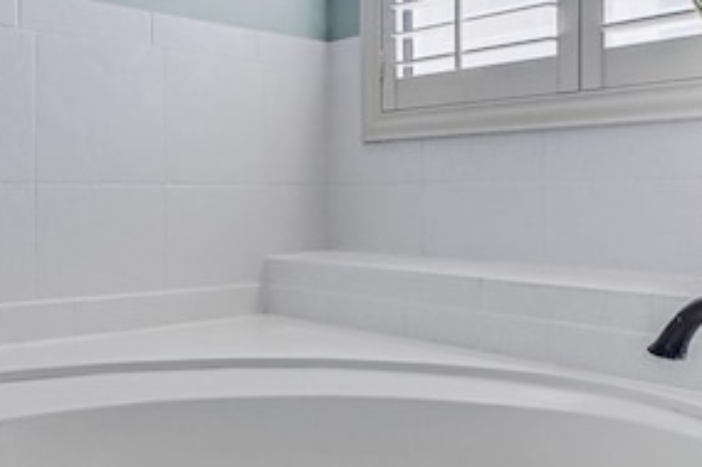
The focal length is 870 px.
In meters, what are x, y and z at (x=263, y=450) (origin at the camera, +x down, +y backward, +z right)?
(0.32, -1.29, -0.13)

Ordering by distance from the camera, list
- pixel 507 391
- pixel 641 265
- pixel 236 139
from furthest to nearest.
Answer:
pixel 236 139 > pixel 641 265 > pixel 507 391

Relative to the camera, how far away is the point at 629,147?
154cm

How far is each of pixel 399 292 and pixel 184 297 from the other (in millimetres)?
429

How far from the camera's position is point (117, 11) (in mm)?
1562

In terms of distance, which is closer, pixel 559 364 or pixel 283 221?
pixel 559 364

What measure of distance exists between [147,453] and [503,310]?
1.95 ft

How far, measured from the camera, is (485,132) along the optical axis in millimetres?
1733

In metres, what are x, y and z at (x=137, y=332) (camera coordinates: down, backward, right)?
(0.19, -1.59, -0.40)

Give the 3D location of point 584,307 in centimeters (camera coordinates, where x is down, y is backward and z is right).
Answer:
(11, -131, 33)

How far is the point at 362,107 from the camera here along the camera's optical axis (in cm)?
194

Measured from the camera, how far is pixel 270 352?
1.44 m

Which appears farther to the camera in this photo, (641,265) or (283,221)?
(283,221)

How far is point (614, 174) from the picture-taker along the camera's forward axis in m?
1.56

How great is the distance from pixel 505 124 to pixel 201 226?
2.04 feet

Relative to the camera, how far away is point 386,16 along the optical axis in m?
1.91

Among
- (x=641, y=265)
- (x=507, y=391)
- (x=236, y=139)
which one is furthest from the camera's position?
(x=236, y=139)

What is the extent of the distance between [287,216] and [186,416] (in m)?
0.74

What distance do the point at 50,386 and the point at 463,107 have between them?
38.5 inches

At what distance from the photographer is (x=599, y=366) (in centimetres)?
130

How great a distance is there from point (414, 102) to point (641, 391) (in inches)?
33.5

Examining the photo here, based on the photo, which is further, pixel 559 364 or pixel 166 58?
pixel 166 58

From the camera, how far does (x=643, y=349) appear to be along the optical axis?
125cm
